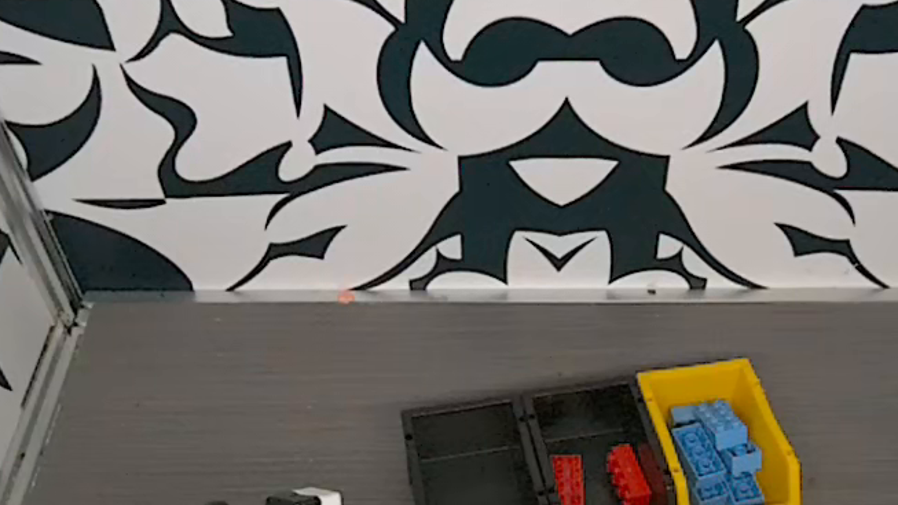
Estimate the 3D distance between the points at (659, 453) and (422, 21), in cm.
48.2
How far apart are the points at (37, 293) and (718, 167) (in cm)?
80.9
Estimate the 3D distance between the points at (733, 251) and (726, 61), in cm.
25.4
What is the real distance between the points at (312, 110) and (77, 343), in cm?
41.5
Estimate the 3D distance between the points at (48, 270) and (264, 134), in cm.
32.2
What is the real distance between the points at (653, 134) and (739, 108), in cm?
9.2
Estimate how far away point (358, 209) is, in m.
1.182
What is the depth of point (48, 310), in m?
1.267
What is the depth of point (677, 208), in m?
1.204
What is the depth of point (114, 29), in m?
1.019
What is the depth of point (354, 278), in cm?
126.3
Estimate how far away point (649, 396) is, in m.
1.054
